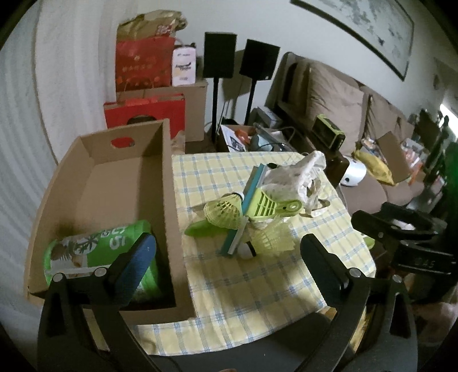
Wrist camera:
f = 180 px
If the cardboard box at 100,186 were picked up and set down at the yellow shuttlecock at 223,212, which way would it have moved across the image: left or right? Right.
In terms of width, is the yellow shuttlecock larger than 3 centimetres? Yep.
